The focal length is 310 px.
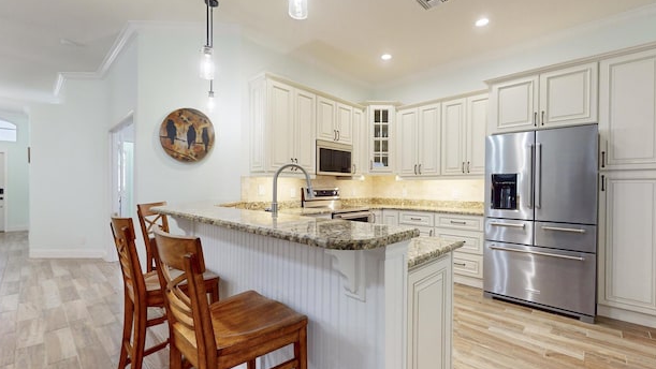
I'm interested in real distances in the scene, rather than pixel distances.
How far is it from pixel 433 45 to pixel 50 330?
15.7 feet

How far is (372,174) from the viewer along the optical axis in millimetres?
4822

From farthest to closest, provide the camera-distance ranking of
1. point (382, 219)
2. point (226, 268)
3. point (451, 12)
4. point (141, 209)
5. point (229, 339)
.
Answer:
point (382, 219) > point (451, 12) > point (141, 209) > point (226, 268) > point (229, 339)

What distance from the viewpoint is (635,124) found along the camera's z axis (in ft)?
8.77

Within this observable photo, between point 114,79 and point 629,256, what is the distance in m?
6.29

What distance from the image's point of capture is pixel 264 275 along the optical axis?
5.42ft

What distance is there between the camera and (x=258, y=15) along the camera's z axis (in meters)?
3.23

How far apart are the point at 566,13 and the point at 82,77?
6.59m

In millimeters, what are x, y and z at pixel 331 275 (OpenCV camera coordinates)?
(14, 381, 1308)

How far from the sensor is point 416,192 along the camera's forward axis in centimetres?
484

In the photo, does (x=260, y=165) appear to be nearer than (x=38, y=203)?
Yes

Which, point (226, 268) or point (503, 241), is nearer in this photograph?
point (226, 268)

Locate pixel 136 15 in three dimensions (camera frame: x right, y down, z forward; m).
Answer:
(-1.94, -1.71, 3.24)

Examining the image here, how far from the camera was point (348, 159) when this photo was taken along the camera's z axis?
15.1 ft

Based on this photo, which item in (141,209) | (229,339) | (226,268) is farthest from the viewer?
(141,209)

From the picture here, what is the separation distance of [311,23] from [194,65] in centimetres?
137

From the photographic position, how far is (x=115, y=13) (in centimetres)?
321

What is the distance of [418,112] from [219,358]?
4.14m

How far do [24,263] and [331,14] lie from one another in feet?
18.4

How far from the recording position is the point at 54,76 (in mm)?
5197

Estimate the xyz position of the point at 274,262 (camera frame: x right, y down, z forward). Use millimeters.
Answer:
(-271, 396, 1591)

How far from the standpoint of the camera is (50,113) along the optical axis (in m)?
5.14

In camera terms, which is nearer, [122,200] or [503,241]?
[503,241]
